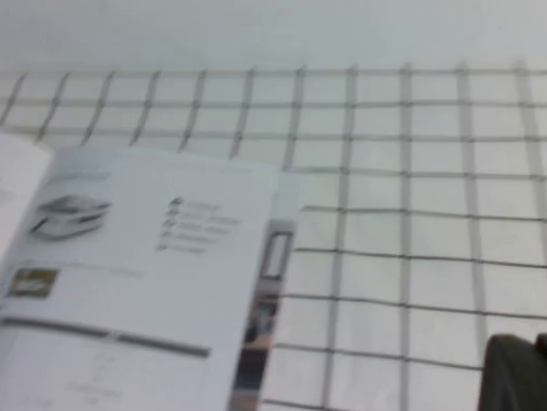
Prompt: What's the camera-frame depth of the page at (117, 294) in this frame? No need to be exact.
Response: About 45 centimetres.

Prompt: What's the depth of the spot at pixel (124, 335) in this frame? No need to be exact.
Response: About 43 centimetres.

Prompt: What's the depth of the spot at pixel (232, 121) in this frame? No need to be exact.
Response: About 58 centimetres.

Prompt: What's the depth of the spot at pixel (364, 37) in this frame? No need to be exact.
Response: About 57 centimetres.

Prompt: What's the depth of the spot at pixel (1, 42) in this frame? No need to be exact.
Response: About 63 centimetres.

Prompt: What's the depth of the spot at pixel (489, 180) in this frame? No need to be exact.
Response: About 50 centimetres.

